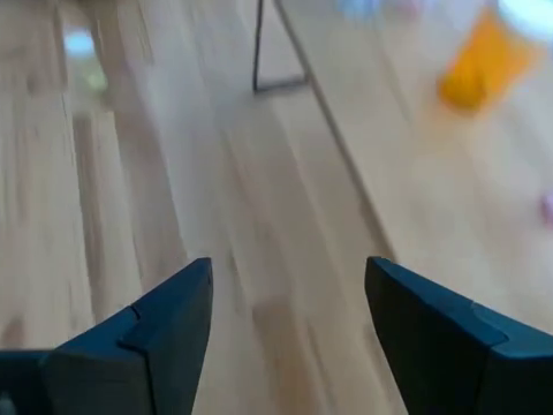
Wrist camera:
Query: Which one is deeper in the image, the point at 528,112 or the point at 259,249?
Result: the point at 259,249
Query: What distance is the point at 47,98 from the camera at?
Result: 39.8 centimeters
Query: What's the range from the camera to the point at 273,241?
Result: 36.0 centimeters
Query: Could you estimate how far the point at 45,336 is from the camera?
Result: 30.0 centimeters
Query: What's the range from the camera to the point at 134,135?
Result: 39.1 centimeters
